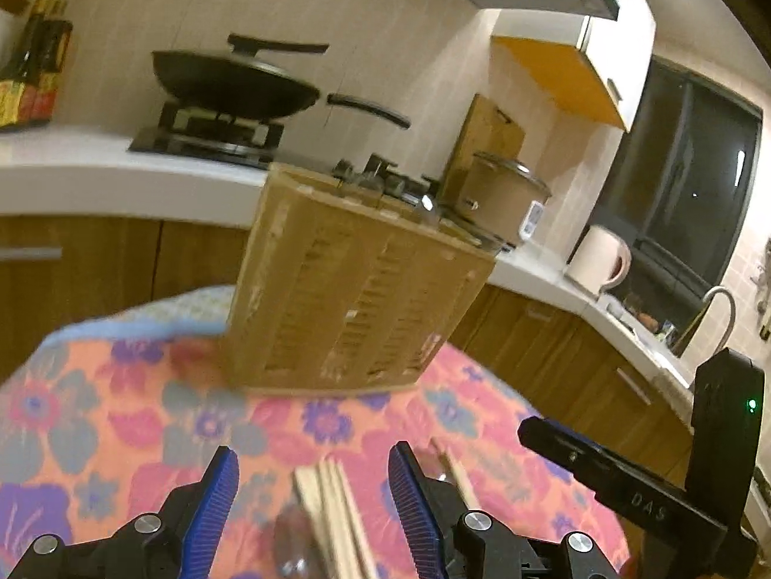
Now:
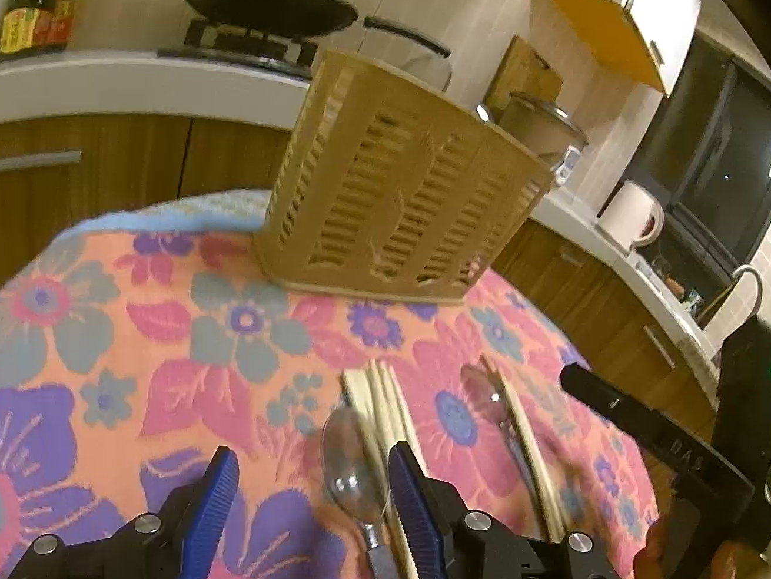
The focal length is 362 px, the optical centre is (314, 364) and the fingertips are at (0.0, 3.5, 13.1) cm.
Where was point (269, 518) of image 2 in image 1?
out of view
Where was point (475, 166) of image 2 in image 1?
[412, 268]
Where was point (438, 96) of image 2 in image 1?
[368, 215]
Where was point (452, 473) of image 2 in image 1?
[395, 552]
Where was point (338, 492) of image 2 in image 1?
[288, 574]
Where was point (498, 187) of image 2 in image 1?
[436, 283]
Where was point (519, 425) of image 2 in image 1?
[466, 502]
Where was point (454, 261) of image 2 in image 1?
[401, 354]
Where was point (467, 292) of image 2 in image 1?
[420, 376]
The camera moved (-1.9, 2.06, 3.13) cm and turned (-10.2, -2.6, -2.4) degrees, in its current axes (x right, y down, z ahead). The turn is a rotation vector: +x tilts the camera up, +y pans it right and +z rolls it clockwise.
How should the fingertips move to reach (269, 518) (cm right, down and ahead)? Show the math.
Match in image 1: out of view, so can't triangulate
Estimated depth ≈ 13.1 cm
Right of the camera ≈ -1.7 cm
Down from the camera ≈ 6.0 cm
Offset = (right, down, depth) - fingertips = (-1.7, 6.0, 13.1) - (0.0, 3.5, 13.1) = (-1.7, 2.5, 0.0) cm
Between the fingers? no
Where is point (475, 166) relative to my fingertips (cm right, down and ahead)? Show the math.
Match in image 1: (412, 268)
Lens distortion: too large to triangulate
Estimated depth ≈ 17.8 cm
Right of the camera ≈ 9.7 cm
Down from the camera ≈ -11.9 cm
Offset = (right, down, depth) - fingertips = (9.7, -11.9, 17.8) - (0.0, 3.5, 13.1) = (9.7, -15.4, 4.7) cm
Between the fingers? no
